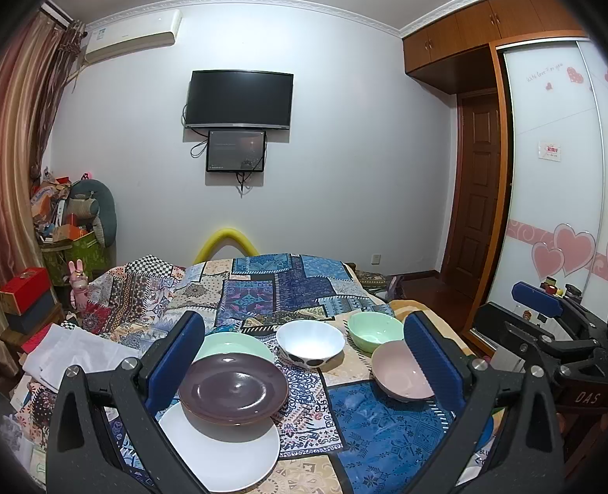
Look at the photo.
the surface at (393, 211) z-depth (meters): 2.01
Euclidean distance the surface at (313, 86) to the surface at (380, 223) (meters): 1.26
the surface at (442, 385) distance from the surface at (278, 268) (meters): 0.94
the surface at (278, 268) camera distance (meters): 1.00
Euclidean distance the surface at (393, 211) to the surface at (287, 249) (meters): 0.99
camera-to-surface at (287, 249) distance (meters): 1.84
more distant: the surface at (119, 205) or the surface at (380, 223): surface at (380, 223)
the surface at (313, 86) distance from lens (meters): 1.51
